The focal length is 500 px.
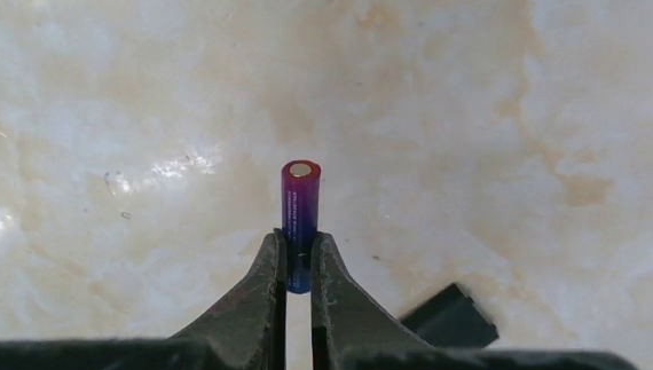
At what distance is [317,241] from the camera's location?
135mm

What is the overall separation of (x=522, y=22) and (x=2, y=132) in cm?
19.4

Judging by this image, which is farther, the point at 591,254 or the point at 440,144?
the point at 591,254

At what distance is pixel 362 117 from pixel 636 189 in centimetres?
12.1

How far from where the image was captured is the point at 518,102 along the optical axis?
0.620 feet

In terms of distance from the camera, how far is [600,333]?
240mm

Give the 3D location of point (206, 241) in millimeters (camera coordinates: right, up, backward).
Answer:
(-50, -23, -205)

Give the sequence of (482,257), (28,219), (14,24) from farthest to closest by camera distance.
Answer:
(482,257)
(28,219)
(14,24)

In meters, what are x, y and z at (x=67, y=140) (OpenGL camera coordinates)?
(-0.097, 0.017, -0.183)

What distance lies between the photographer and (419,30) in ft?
0.57

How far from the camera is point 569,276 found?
0.737 feet

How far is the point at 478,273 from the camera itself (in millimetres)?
220

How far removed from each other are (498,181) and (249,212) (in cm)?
10.2

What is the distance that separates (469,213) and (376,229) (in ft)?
0.13

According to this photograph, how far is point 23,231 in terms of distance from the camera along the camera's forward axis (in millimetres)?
197

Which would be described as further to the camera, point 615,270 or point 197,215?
point 615,270

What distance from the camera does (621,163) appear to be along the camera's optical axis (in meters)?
0.20

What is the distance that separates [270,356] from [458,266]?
16.6cm

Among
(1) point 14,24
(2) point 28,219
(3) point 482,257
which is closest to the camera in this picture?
(1) point 14,24

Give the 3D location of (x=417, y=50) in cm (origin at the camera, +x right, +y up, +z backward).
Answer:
(3.3, 4.8, -17.8)

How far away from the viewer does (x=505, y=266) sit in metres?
0.22

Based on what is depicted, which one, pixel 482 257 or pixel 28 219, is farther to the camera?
pixel 482 257

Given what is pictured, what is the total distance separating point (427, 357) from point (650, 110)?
0.669ft
